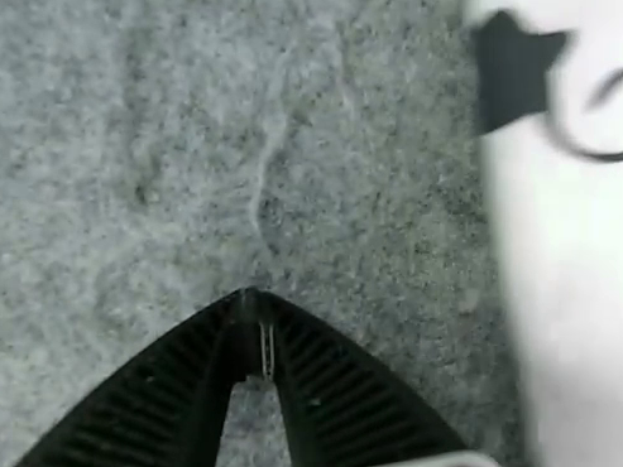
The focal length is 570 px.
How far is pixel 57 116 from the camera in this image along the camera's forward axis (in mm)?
126

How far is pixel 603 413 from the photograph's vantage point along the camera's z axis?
12.7 centimetres

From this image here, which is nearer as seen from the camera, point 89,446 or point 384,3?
point 89,446

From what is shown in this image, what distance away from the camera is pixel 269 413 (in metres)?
0.137

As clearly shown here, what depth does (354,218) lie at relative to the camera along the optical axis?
0.129 meters

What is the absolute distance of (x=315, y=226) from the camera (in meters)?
0.132

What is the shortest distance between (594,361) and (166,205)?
0.098 m

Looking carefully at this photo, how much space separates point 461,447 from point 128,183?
87 mm

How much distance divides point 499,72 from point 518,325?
5.4 centimetres

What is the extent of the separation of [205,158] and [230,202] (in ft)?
0.038

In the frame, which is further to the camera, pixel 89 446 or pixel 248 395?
pixel 248 395

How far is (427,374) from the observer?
0.133 metres

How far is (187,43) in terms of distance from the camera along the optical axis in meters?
0.125

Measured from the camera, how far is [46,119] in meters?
0.126

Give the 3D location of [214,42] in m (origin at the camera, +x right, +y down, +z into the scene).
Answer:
(-0.022, -0.043, 0.126)

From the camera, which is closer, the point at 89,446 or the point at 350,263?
the point at 89,446

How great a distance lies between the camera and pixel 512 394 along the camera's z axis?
0.133 m

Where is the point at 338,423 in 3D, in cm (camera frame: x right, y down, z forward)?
(0.4, 2.8, 8.8)

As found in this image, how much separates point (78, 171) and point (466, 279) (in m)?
0.091

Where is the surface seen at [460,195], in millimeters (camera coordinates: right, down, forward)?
(33, -9, 129)

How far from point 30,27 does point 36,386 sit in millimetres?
82
